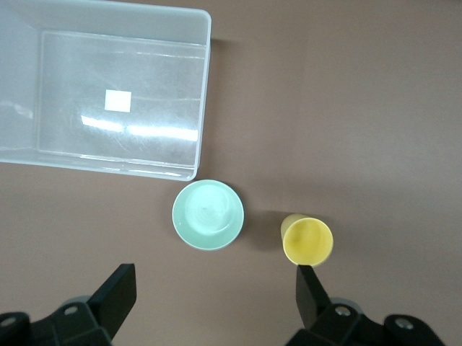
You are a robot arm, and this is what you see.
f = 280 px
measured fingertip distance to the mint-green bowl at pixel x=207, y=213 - 13.7 in.
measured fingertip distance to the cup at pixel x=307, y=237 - 14.3 in.
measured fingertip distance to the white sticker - 17.1 in.
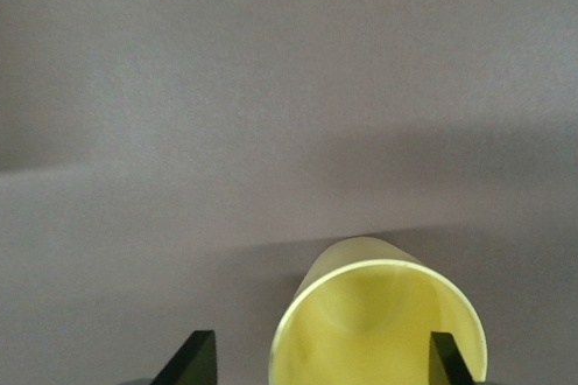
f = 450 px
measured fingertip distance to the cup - 2.4 in.
